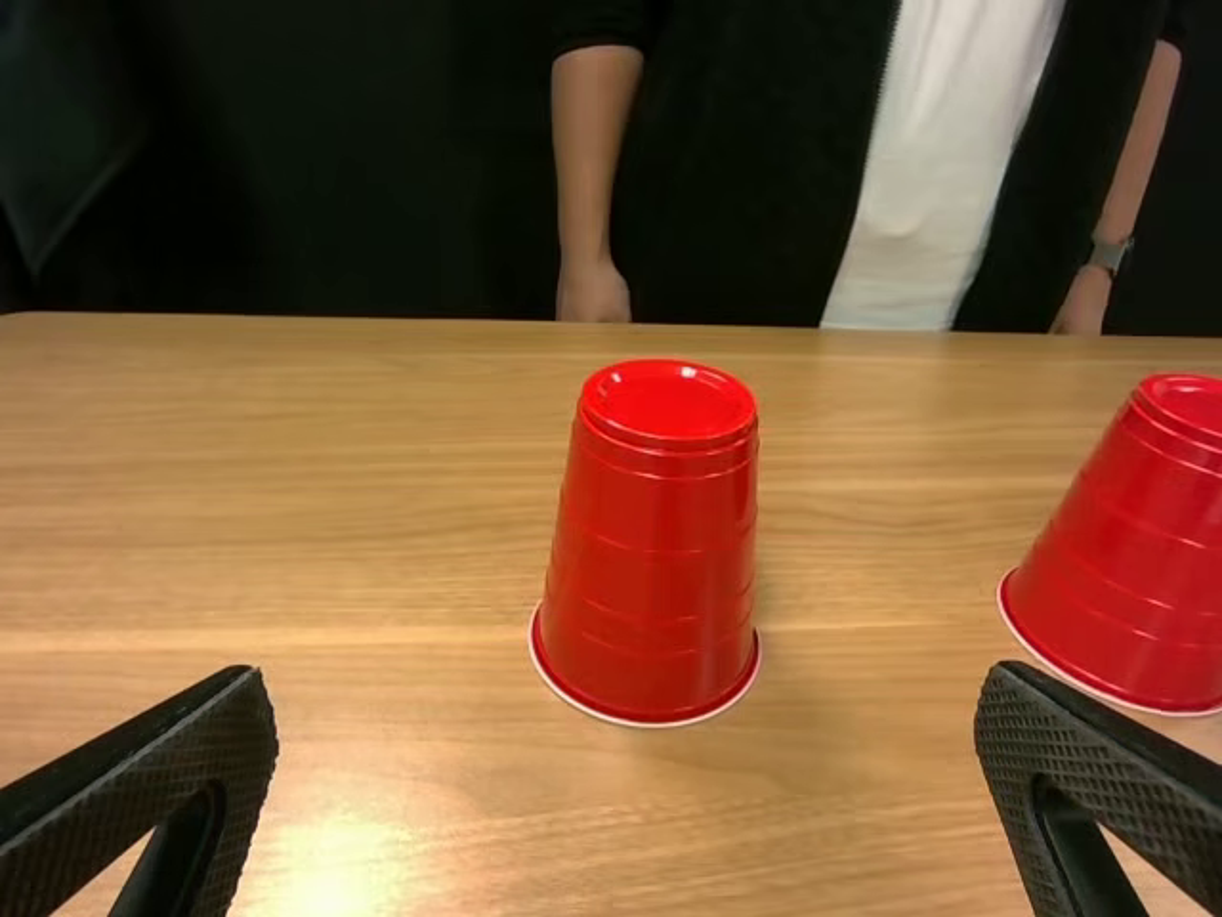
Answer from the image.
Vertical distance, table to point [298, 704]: 0.0 cm
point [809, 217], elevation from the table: 8.9 cm
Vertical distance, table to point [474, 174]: 9.4 cm
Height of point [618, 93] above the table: 16.3 cm
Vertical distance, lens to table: 22.7 cm
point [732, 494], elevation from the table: 9.0 cm
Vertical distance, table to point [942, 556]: 0.0 cm
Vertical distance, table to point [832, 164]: 13.0 cm
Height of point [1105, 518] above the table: 6.7 cm
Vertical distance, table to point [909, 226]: 8.5 cm
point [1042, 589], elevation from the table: 2.3 cm
